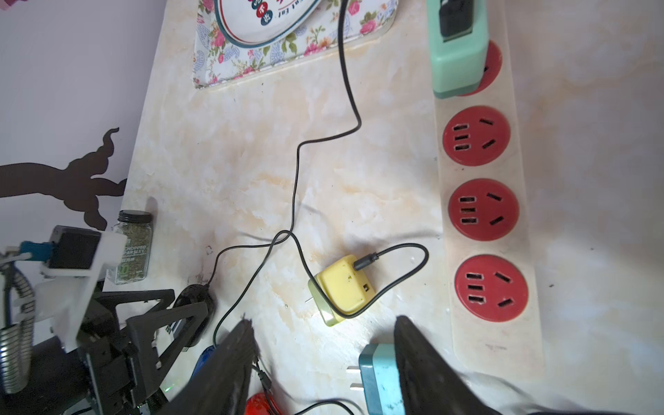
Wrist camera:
Of the green adapter at x=455, y=54 and the power strip at x=517, y=173, which sits deeper in the scene?
The power strip
How far does the camera sit from the spot at x=342, y=84?
23.9 cm
how far the power strip at x=517, y=173 from the spot at x=342, y=84
16.8 cm
Which lies at a shorter distance from the camera: the spot at x=515, y=34 or the spot at x=160, y=118?
The spot at x=515, y=34
Depth estimate for the spot at x=303, y=294, please.
24.3 cm
